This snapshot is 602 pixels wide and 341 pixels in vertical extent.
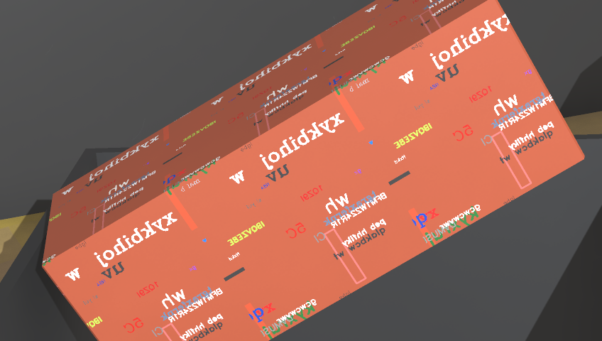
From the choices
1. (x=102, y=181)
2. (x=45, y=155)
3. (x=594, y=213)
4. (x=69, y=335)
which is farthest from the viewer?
(x=45, y=155)

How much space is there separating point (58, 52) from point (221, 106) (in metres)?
0.492

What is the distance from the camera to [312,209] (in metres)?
0.560

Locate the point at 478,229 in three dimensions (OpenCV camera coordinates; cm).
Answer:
(8.2, 2.7, 69.5)

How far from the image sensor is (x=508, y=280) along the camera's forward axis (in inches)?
27.68

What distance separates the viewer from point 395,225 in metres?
0.566

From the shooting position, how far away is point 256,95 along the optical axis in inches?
23.05

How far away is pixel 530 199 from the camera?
68.8 cm

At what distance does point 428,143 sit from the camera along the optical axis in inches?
21.84

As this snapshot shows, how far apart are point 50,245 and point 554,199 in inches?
9.48

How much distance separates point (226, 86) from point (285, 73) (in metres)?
0.530

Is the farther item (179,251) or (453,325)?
(453,325)

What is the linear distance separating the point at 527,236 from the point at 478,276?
3.0 centimetres

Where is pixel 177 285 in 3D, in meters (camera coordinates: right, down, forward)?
(-0.047, 0.043, 0.567)

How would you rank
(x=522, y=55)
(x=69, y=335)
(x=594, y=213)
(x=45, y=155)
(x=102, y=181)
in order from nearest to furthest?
(x=522, y=55) < (x=102, y=181) < (x=69, y=335) < (x=594, y=213) < (x=45, y=155)

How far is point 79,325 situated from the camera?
0.658 metres

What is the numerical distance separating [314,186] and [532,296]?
18.8cm

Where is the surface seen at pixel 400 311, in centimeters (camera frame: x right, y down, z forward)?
(4.7, 6.7, 71.3)

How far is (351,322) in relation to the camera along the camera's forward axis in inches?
28.25

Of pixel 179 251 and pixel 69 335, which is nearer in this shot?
pixel 179 251

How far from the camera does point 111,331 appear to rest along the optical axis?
57.1 cm

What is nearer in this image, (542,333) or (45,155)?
(542,333)

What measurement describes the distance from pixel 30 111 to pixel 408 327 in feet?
1.464
